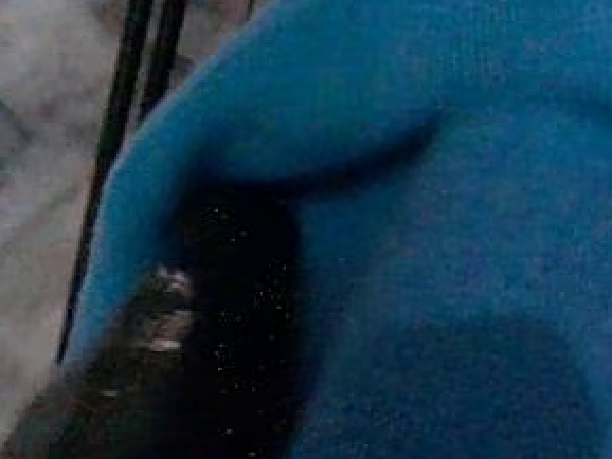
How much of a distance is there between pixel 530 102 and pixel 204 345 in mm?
31

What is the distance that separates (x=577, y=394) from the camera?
6.4 centimetres

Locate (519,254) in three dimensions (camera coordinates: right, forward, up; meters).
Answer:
(0.016, 0.064, -0.002)

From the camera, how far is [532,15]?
0.221 ft

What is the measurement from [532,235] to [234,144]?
2.9 centimetres

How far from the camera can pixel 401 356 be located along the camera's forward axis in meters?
0.065

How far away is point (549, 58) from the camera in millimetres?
66

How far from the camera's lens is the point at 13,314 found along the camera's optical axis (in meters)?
0.866

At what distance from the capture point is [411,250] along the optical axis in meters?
0.068

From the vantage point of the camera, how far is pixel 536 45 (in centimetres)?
6.7

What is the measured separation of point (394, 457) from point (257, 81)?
1.44 inches

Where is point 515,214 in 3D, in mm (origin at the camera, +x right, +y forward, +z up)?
(16, 65, 1)

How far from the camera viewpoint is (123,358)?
6.4cm

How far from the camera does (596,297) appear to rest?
0.208 feet

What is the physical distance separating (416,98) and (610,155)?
0.017 m

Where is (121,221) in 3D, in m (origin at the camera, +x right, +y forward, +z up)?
(-0.017, 0.083, 0.001)
